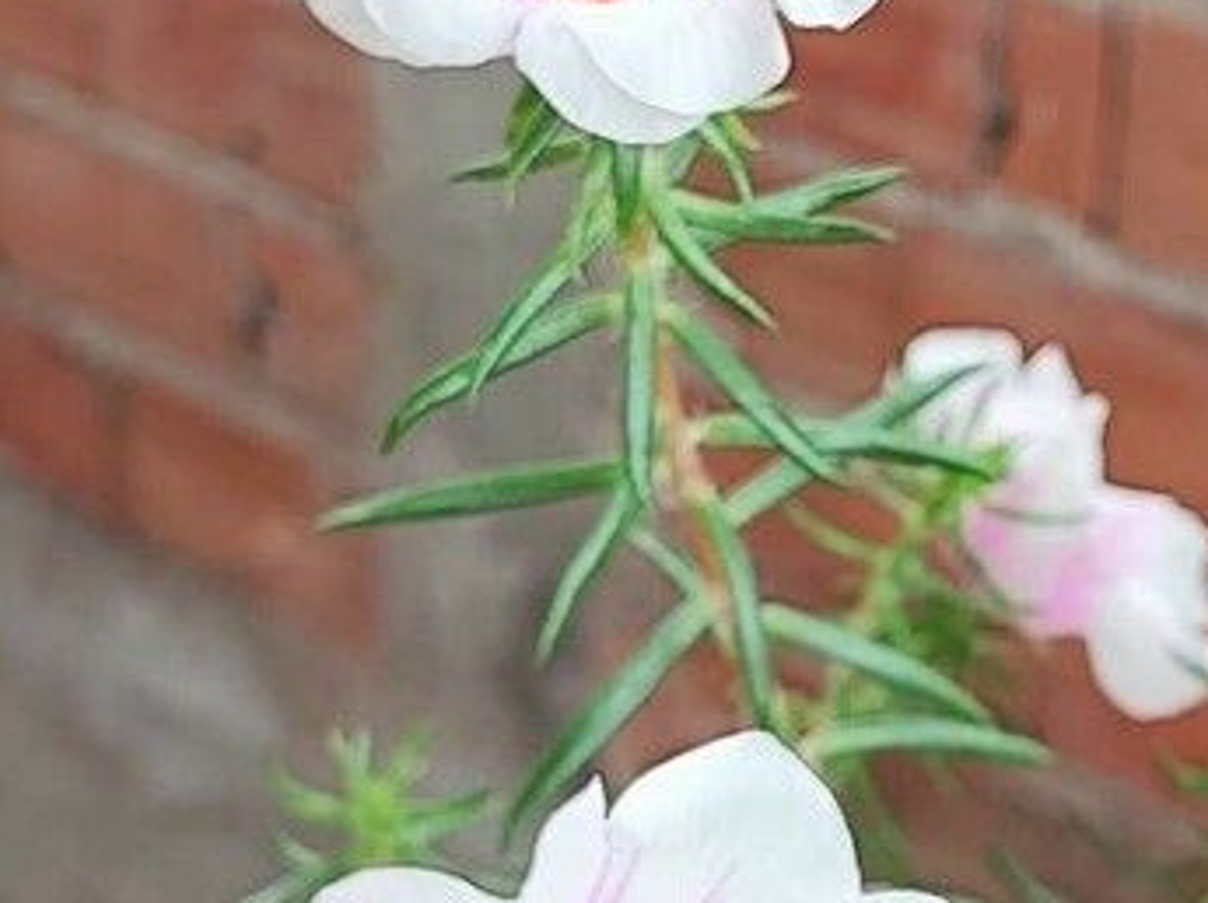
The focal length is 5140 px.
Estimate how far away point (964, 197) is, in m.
0.493
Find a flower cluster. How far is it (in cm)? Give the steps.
Position in the image: (1076, 523)
Edges: (950, 330), (1195, 701)
Size in pixels = sqrt((1195 - 950)**2 + (701 - 330)**2) = 445 px
Physical size ~ 3.4 cm
Depth = focal length * physical size / size in pixels = 5140 * 3.4 / 445 = 39.3 cm
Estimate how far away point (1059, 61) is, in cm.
47.8
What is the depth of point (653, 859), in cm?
29.1
